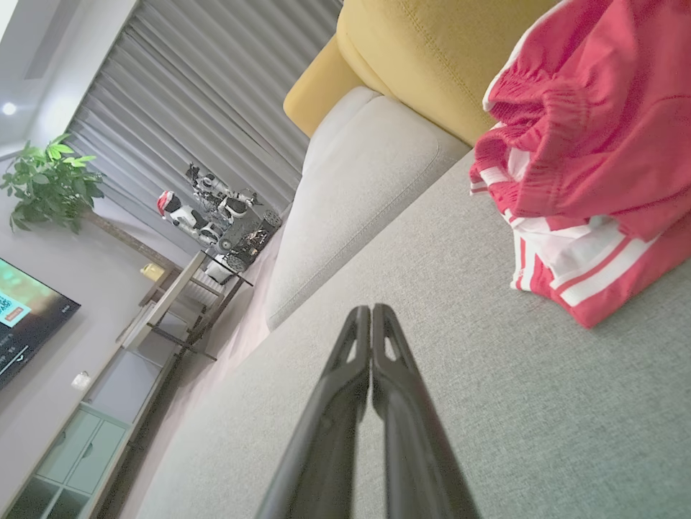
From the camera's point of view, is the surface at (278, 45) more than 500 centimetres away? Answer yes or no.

No.

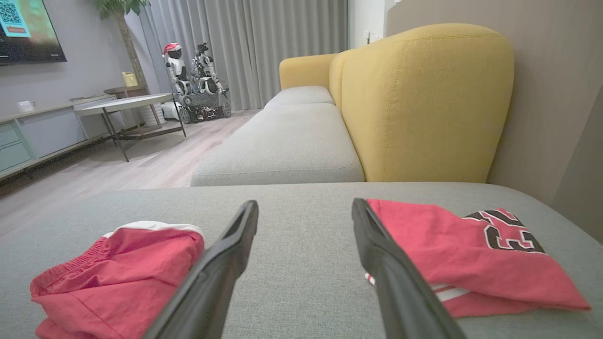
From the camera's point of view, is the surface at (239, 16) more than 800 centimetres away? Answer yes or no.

No.

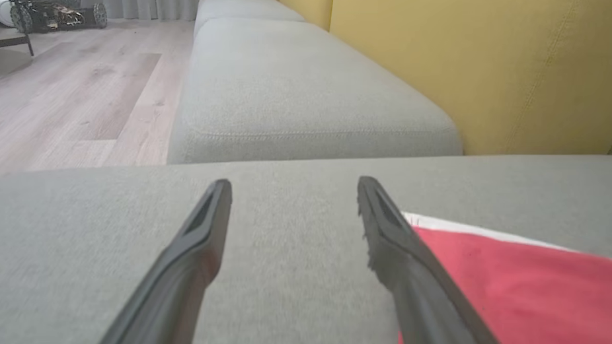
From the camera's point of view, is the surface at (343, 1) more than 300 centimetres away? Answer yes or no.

No.

